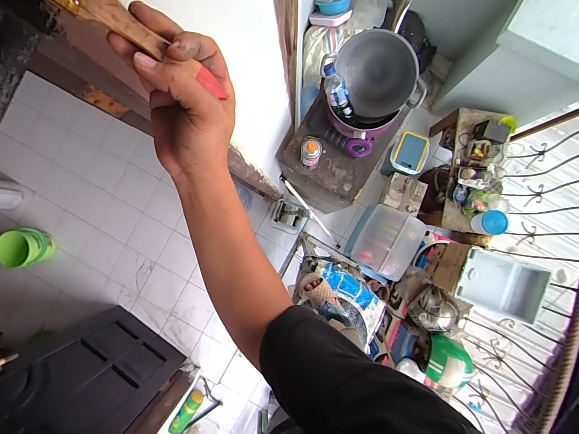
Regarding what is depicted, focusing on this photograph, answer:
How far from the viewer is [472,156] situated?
1.796 m

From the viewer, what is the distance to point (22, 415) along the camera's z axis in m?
1.255

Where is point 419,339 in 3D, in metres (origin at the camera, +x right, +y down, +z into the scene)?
(0.842, 0.793, 1.814)

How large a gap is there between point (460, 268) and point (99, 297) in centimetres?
265.5

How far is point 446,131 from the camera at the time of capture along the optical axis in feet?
6.370

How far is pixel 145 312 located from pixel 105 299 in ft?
1.239

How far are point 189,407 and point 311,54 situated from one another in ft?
9.098

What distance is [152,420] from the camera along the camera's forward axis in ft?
5.545

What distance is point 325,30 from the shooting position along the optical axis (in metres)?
1.849

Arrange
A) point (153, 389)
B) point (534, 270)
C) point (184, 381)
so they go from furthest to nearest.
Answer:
point (184, 381) → point (153, 389) → point (534, 270)

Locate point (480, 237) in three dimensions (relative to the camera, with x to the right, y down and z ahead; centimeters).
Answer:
(139.4, 14.6, 205.0)

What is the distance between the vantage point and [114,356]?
1.792 metres

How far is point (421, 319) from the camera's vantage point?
1.745 metres

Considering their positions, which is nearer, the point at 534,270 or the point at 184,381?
the point at 534,270

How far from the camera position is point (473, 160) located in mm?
1748

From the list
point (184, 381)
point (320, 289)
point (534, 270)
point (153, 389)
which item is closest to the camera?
point (320, 289)

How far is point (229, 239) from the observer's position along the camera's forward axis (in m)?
0.284

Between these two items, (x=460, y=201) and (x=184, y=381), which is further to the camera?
(x=184, y=381)

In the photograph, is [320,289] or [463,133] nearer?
[320,289]

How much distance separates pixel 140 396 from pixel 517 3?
298.3 cm

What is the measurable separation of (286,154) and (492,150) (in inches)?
58.37

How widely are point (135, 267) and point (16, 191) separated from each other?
1.046 meters

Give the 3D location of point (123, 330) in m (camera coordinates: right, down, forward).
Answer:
(-1.182, 0.812, 2.003)
